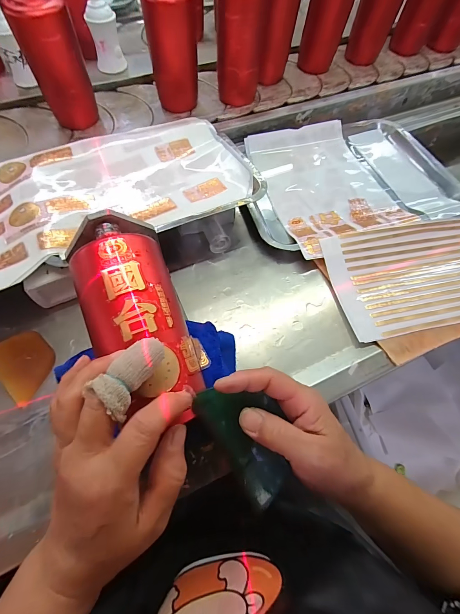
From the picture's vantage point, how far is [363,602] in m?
0.192

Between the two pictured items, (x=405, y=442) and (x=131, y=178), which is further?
(x=405, y=442)

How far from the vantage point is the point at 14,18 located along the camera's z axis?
14.31 inches

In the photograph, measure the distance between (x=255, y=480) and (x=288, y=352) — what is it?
0.157 m

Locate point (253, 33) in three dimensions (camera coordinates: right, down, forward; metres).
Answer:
(0.039, -0.460, 0.457)

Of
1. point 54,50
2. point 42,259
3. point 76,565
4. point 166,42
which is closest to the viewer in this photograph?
point 76,565

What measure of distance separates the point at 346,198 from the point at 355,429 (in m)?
0.536

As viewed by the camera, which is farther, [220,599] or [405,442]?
[405,442]

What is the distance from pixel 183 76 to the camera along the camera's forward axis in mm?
482

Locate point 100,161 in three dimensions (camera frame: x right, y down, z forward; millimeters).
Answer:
(-195, -221, 418)

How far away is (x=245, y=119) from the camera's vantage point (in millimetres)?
524

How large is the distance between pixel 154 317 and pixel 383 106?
0.721m

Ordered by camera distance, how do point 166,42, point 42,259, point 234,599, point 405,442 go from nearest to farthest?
point 234,599 → point 42,259 → point 166,42 → point 405,442

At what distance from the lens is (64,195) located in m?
0.388

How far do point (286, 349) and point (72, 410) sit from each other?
24.2 centimetres

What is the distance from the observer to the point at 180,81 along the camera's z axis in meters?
0.485

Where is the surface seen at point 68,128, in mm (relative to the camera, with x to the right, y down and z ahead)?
(-291, -321, 495)

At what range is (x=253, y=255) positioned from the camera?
423 millimetres

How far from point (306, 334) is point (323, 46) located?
62.3cm

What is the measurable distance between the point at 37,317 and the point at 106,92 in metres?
0.471

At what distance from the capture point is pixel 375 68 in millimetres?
648

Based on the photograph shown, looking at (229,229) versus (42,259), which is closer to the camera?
(42,259)

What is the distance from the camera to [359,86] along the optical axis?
606mm
